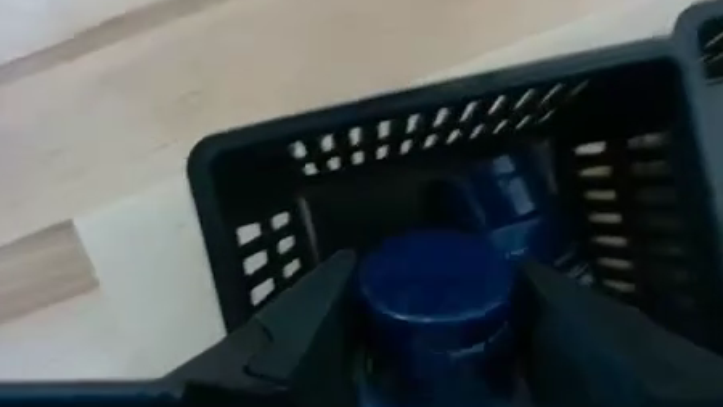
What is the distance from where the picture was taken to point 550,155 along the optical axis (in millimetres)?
183

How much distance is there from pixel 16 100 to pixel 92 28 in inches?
1.37

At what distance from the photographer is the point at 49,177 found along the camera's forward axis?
7.16 inches

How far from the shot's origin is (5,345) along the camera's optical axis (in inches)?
7.13

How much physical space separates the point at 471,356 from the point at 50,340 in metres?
0.158

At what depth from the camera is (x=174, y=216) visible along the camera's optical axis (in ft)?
0.610

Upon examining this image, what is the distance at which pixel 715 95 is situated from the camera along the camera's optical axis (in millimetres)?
198

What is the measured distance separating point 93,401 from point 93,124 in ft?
0.557

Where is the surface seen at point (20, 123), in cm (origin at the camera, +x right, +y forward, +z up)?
(-11.5, 17.9, 2.7)

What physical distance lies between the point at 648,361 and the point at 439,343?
0.032m

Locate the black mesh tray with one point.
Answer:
(352, 153)

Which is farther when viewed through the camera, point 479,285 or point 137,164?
point 137,164

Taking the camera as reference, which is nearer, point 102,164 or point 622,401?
point 622,401

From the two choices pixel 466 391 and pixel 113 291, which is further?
pixel 113 291

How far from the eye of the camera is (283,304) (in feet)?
0.263

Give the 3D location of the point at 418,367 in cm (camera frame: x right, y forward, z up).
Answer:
(1.0, 8.7, -2.7)

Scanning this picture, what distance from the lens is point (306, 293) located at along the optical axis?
85mm

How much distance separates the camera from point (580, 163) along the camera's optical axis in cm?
17.7
